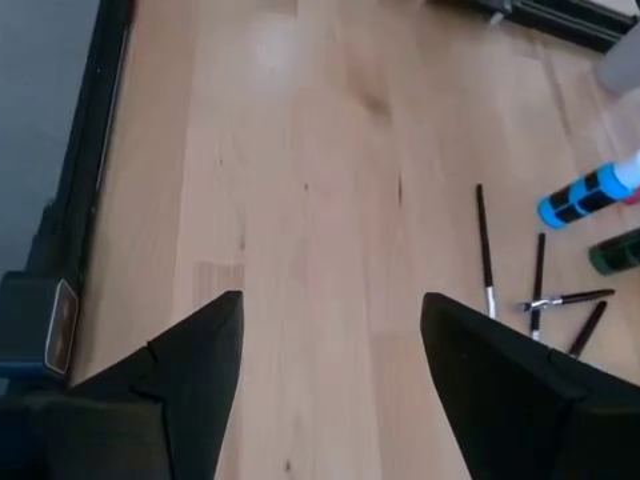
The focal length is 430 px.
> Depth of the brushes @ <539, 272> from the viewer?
The depth is 40.8 centimetres.
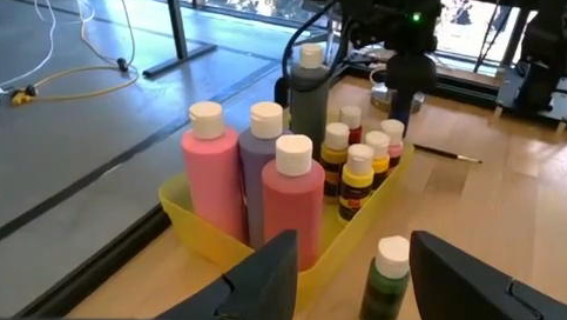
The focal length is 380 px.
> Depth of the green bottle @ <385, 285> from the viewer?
The depth is 28.8 centimetres.
